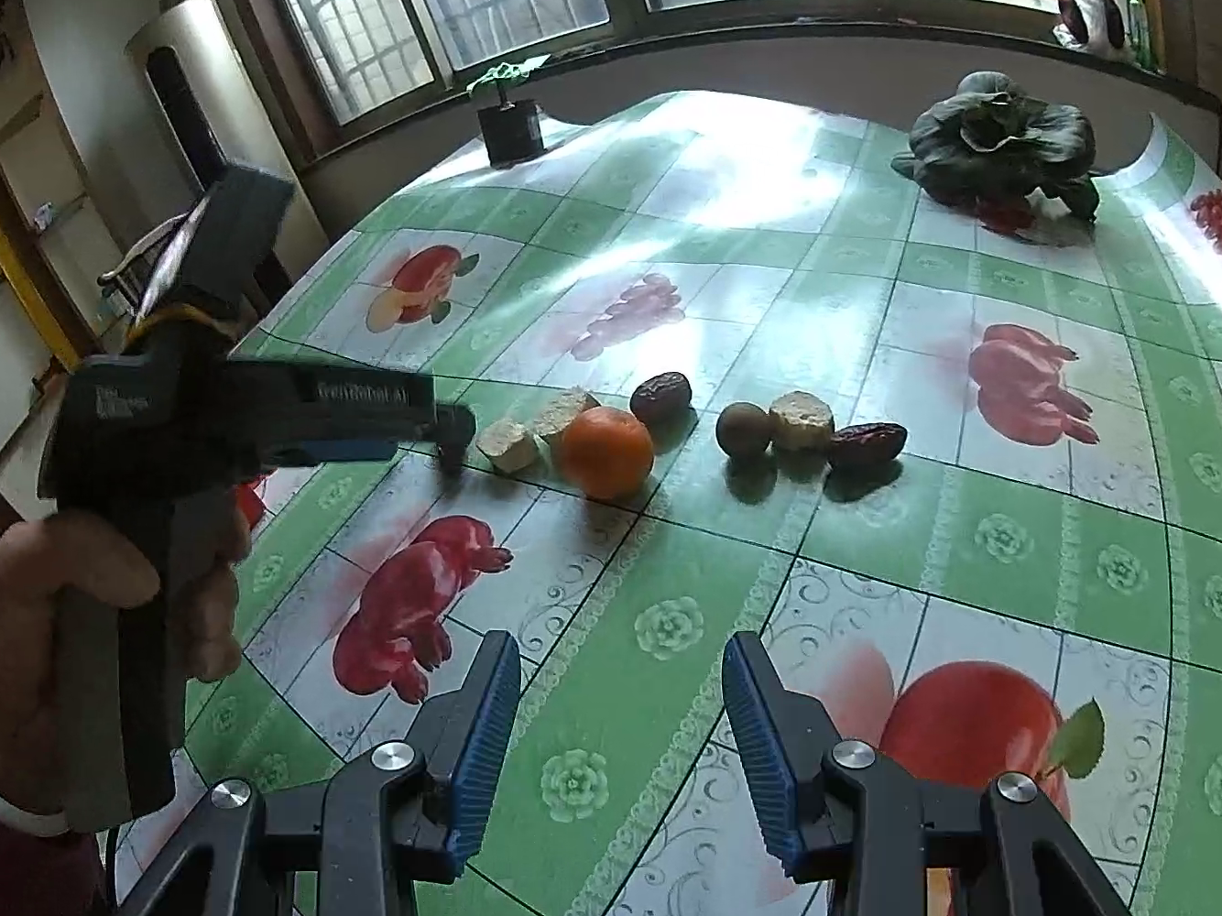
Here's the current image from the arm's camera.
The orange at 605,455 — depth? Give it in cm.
20.5 cm
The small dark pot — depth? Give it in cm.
45.7 cm
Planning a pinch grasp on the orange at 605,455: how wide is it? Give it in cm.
3.5 cm
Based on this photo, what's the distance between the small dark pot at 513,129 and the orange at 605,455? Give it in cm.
44.0 cm
